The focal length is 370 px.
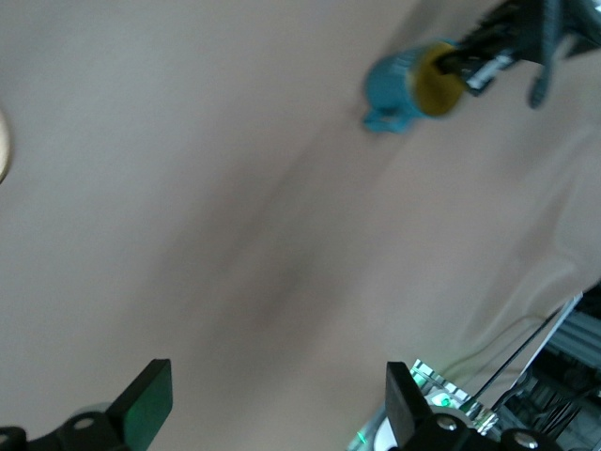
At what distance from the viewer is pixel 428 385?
24.77 inches

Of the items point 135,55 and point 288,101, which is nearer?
point 135,55

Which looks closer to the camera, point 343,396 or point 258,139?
point 258,139

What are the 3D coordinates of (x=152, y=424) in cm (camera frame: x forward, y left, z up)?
(13.1, 5.5, -7.1)

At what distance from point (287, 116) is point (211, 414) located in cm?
40.8

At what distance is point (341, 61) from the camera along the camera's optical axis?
1.446ft

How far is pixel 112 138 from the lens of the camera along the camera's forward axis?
0.38 metres

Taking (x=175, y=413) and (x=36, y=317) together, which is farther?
(x=175, y=413)

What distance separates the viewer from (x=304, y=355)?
1.723ft

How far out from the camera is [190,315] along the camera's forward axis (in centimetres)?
45.2

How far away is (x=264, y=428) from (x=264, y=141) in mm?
410

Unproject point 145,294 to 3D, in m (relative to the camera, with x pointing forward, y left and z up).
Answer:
(0.427, 0.187, -0.077)

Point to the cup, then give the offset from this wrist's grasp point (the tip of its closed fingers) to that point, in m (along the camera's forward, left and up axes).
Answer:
(408, 86), offset (0.210, -0.119, 0.210)

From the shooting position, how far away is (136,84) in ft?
1.22

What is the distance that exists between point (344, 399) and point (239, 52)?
1.682 feet

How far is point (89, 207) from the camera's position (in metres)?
0.39

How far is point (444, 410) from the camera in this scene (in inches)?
4.43

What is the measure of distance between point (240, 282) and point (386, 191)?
0.763 ft
